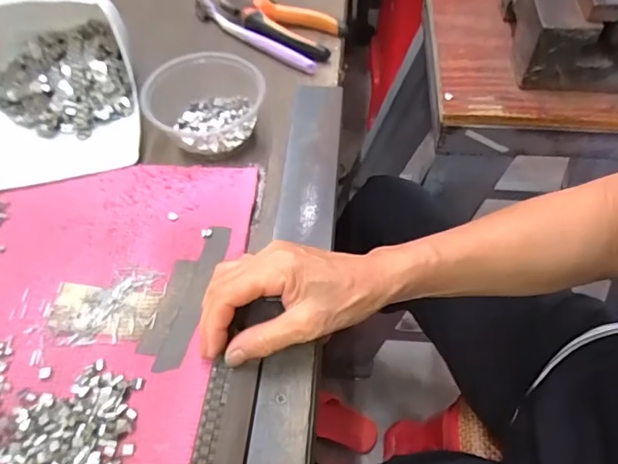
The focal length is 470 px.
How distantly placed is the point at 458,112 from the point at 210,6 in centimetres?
31.3

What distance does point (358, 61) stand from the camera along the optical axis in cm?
177.4

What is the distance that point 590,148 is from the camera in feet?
1.792

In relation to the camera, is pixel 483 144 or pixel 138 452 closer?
pixel 138 452

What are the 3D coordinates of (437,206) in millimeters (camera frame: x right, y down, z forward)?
(176, -35, 632)

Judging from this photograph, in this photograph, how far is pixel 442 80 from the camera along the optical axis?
56.3 cm

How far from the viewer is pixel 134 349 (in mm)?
343

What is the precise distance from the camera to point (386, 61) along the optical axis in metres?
1.371

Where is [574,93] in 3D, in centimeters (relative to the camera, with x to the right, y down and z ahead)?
(31.0, -16.1, 53.4)

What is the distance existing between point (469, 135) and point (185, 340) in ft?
1.297

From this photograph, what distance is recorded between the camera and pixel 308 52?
523 mm

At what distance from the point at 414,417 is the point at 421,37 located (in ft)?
2.444

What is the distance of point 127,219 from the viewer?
1.344 feet

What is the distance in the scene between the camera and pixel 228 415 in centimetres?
30.7

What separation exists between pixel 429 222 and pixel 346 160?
763mm

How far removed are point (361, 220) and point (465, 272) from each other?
0.305m

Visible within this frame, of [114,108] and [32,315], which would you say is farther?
[114,108]

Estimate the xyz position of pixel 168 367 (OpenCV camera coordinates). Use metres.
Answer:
(-0.098, 0.096, 0.336)

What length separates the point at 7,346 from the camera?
1.147 feet

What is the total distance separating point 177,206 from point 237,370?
0.159 meters

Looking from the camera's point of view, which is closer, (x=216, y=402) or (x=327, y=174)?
(x=216, y=402)

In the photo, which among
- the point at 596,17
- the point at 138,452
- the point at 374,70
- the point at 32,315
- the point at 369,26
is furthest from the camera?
the point at 369,26

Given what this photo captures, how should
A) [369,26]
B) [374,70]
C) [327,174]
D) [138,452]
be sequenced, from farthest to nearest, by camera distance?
[369,26] > [374,70] > [327,174] > [138,452]
